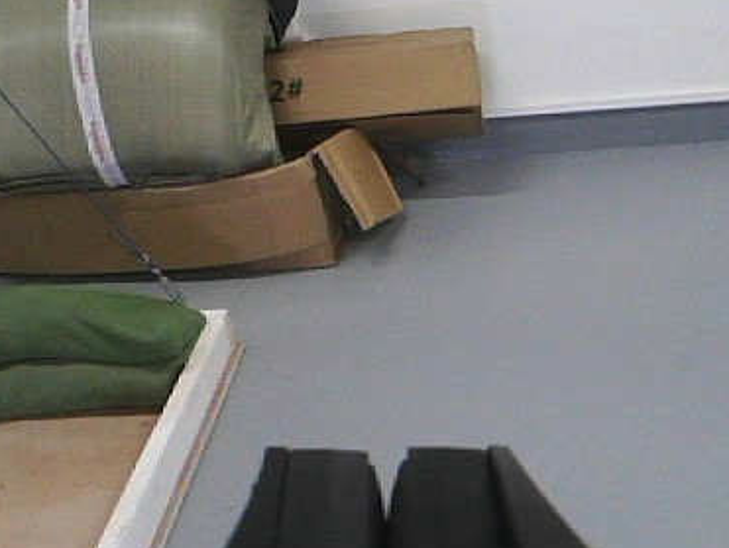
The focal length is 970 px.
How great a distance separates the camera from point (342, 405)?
1641 millimetres

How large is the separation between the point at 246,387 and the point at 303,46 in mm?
931

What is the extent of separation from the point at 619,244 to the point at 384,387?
2.097ft

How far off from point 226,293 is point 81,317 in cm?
44.7

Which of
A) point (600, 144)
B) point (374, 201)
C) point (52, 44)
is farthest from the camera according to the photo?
point (600, 144)

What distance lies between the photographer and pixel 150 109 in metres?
1.90

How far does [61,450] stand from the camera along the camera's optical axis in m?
1.60

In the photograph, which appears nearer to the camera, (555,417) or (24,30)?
(555,417)

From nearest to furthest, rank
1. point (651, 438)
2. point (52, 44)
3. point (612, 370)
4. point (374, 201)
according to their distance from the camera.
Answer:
point (651, 438) → point (612, 370) → point (52, 44) → point (374, 201)

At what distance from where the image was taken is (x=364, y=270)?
2045 millimetres

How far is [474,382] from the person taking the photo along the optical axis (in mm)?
1652

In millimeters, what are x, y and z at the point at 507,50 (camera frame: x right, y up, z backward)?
(347, 543, -2341)

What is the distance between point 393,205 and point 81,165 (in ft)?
2.19

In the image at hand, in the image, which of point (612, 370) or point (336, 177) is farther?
point (336, 177)

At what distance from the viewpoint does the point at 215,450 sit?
1581 mm

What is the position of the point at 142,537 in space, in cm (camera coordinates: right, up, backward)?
(-30.2, -35.9, -134.5)

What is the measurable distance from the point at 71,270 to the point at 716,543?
1.45 m

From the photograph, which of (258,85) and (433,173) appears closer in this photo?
(258,85)

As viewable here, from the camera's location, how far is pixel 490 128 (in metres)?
2.43

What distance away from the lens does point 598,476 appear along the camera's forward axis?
4.613ft

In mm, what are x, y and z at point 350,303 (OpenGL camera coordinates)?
(-27, -58, -1933)

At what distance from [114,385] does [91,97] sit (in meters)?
0.61

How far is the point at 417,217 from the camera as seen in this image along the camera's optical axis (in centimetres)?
223.2
